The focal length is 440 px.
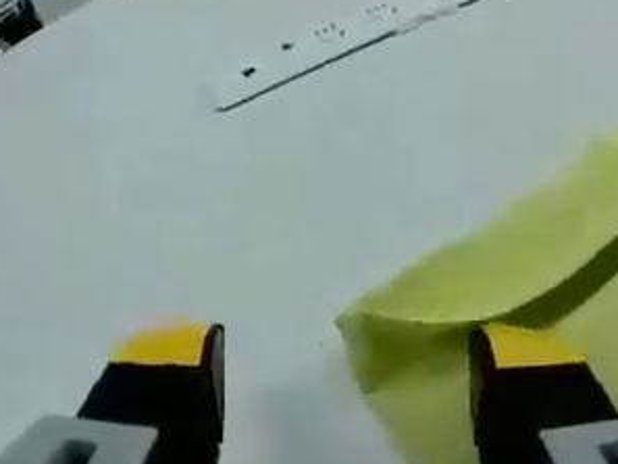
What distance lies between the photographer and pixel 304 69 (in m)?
0.257

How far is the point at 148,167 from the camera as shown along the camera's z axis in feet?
0.801

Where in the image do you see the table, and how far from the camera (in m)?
(179, 196), 0.219 m

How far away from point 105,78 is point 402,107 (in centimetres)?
29.3

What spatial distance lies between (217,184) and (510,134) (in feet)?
0.467

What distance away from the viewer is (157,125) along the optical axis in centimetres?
27.2

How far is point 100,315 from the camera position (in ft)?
0.604

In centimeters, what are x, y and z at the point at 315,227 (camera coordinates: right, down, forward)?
(0.3, -0.2, 18.0)

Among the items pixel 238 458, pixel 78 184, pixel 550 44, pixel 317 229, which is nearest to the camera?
pixel 238 458

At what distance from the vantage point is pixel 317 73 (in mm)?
253

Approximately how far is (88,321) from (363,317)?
12.7 centimetres

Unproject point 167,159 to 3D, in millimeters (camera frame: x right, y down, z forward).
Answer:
(-82, -40, 244)

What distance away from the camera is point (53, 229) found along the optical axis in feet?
0.775

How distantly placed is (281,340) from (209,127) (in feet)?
0.486

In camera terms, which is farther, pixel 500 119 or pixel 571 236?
pixel 500 119

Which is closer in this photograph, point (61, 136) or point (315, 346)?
point (315, 346)

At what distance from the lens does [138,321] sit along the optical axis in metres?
0.176

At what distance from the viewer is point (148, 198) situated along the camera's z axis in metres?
0.226
